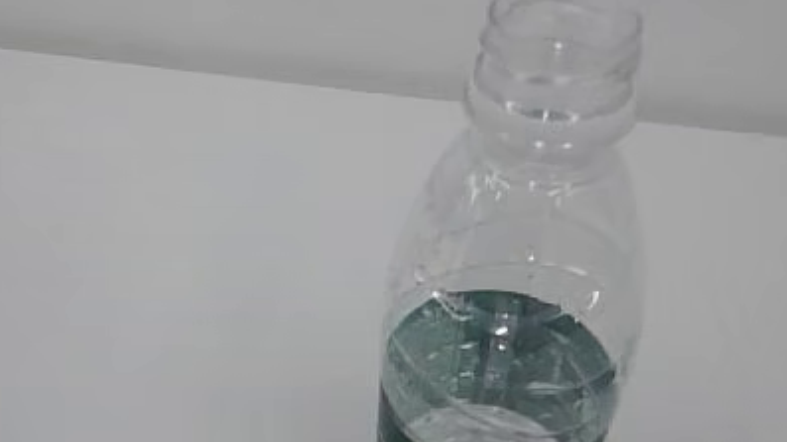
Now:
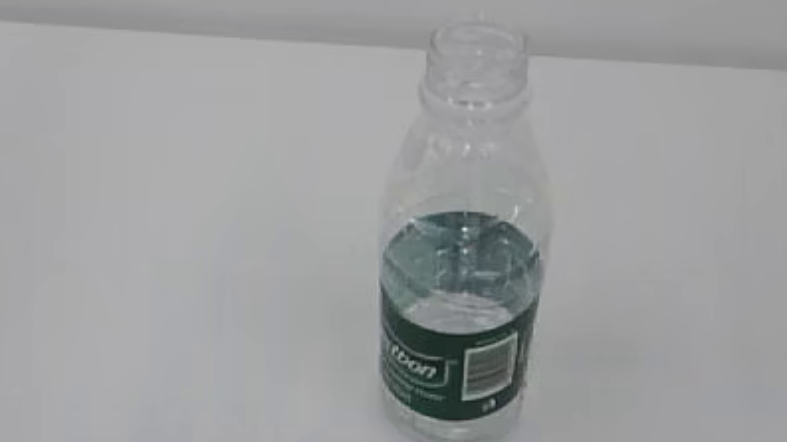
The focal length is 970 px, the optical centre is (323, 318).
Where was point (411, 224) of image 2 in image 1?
[434, 301]
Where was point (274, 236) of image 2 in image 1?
[239, 316]
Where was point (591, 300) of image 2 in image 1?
[654, 424]
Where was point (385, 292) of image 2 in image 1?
[386, 399]
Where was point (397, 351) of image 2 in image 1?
out of view
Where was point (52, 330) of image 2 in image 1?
out of view
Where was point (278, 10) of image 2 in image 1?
[265, 53]
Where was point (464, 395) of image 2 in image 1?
out of view
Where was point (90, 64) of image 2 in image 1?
[34, 99]
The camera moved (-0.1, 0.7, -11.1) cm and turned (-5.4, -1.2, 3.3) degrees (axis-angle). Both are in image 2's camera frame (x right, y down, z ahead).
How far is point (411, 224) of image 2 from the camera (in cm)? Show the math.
Match in image 1: (434, 301)
Lens distortion: small
Without the rotation = (434, 301) rotated by (5.4, 1.2, -3.3) degrees = (452, 202)
Shift in x = 452 - 411 = 41 px
Pixels from centre = 452 - 323 = 129 px
Depth = (focal length * move right - pixels from centre * move ahead) / shift = (970 * (-0.1) - 129 * (-11.1)) / 41 = (-97 - (-1431.9)) / 41 = 1334.9 / 41 = 32.6 cm
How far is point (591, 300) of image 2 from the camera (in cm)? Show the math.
Match in image 1: (654, 424)
Lens distortion: small
Without the rotation = (654, 424) rotated by (5.4, 1.2, -3.3) degrees = (678, 313)
Shift in x = 678 - 591 = 87 px
Pixels from centre = 678 - 323 = 355 px
Depth = (focal length * move right - pixels from centre * move ahead) / shift = (970 * (-0.1) - 355 * (-11.1)) / 87 = (-97 - (-3940.5)) / 87 = 3843.5 / 87 = 44.2 cm
